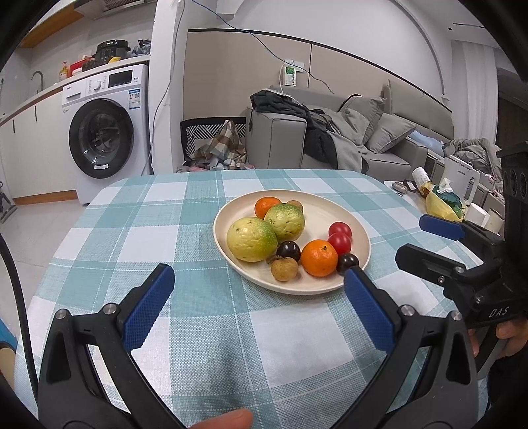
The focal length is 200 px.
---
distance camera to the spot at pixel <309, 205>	12.5 in
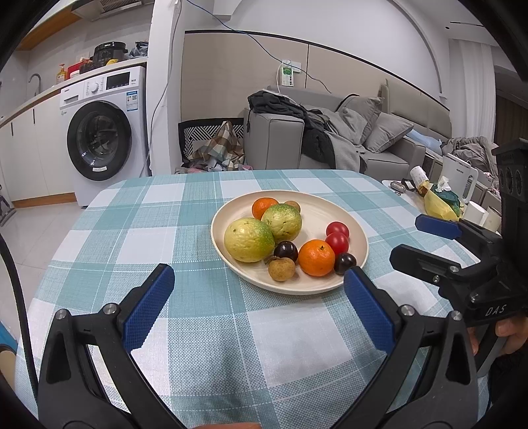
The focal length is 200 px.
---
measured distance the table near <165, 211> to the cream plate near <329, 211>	10.3 in
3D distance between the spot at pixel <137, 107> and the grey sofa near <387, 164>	60.7 in
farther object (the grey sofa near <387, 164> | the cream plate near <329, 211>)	The grey sofa
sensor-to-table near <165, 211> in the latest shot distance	11.9 in
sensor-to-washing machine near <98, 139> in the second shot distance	38.1 in
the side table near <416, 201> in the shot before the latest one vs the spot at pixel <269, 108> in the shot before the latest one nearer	The side table near <416, 201> in the shot before the latest one
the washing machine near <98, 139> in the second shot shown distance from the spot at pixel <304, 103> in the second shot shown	61.3 in
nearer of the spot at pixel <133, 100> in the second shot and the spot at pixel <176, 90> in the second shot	The spot at pixel <133, 100> in the second shot
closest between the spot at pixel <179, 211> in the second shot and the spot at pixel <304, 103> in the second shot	The spot at pixel <179, 211> in the second shot
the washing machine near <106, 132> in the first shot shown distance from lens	39.1 in
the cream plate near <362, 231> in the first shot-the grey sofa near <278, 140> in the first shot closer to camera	The cream plate
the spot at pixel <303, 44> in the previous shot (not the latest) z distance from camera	49.3 in
